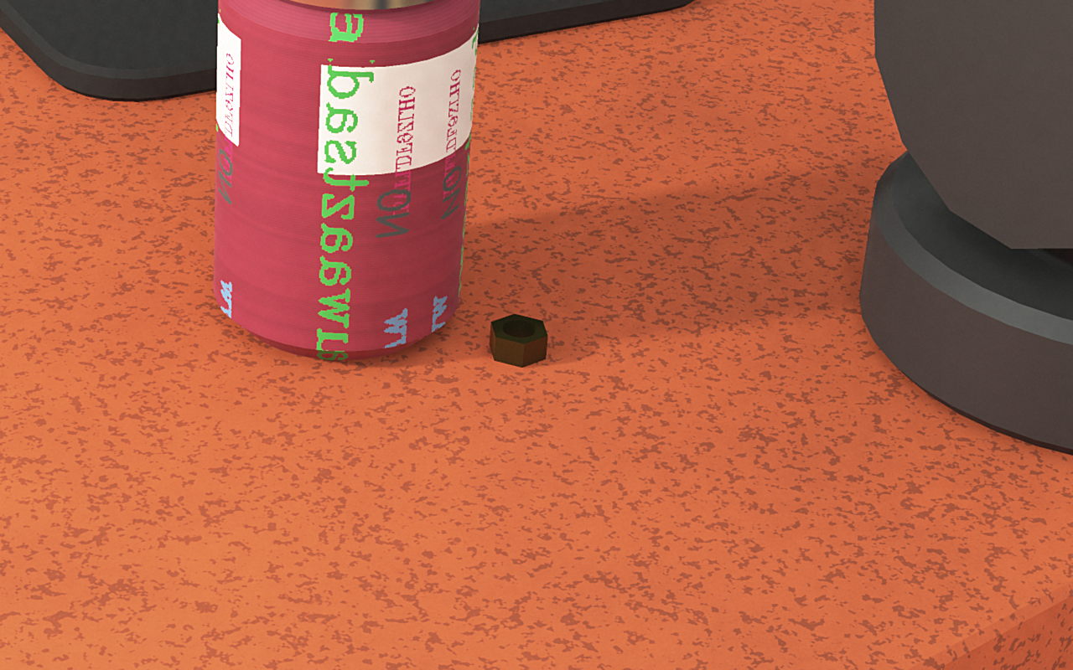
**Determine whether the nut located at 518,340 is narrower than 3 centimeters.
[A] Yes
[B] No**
[A]

